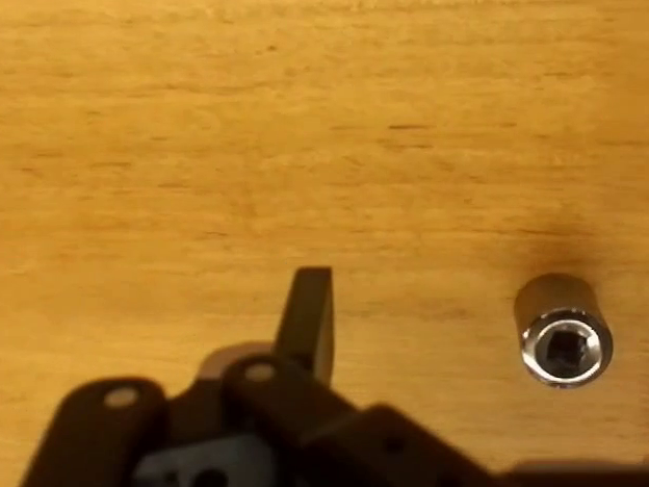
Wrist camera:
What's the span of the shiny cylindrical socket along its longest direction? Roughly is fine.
4 cm
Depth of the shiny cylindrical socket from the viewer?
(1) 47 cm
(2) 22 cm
(2)
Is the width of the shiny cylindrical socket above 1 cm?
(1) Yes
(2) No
(1)
